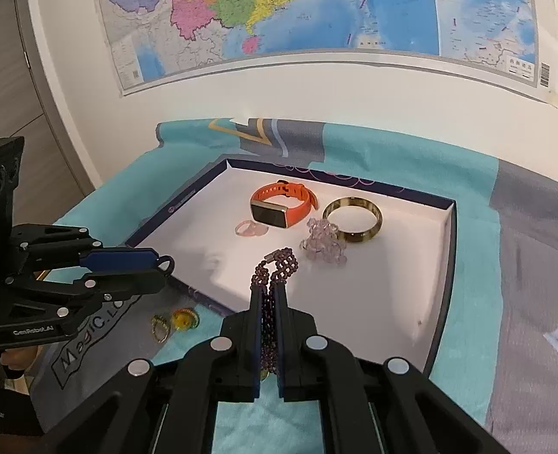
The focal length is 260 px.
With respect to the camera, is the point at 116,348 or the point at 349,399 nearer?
the point at 349,399

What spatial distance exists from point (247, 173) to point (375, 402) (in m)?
0.32

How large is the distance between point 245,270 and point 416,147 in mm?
262

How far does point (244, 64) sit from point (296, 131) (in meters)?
0.15

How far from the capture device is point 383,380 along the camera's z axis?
0.211 ft

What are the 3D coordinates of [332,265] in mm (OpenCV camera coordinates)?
(48, 33, 228)

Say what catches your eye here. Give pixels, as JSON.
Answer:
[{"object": "purple beaded bracelet", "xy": [279, 264]}]

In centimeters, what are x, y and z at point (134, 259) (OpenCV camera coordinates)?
(-10.5, 2.4, 17.0)

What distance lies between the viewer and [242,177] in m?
0.35

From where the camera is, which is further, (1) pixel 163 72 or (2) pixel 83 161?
(2) pixel 83 161

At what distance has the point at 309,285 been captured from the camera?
216mm

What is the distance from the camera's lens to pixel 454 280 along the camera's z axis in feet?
0.62

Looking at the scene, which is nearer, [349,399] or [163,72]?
[349,399]

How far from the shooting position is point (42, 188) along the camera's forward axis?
0.91 metres

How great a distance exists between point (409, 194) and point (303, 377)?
0.23m

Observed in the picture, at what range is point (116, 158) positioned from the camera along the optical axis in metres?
0.90

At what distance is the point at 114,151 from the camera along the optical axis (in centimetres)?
87.3

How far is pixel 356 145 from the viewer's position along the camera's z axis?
0.34m
